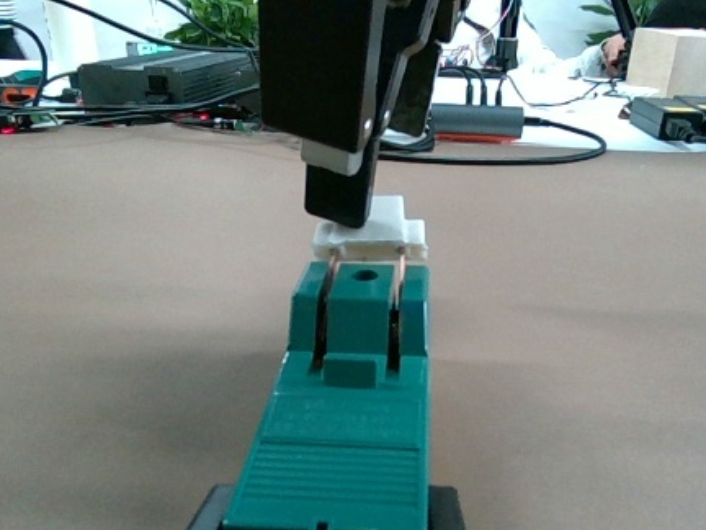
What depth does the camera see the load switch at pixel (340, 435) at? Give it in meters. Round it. 0.15 m.
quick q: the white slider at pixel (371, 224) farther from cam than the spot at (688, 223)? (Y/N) N
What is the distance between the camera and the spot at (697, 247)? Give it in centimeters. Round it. Approximately 36 cm.
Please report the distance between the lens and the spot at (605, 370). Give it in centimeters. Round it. That's 24 cm.
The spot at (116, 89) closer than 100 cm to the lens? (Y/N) Y
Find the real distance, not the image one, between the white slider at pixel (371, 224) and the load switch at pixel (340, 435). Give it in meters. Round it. Approximately 0.09 m.
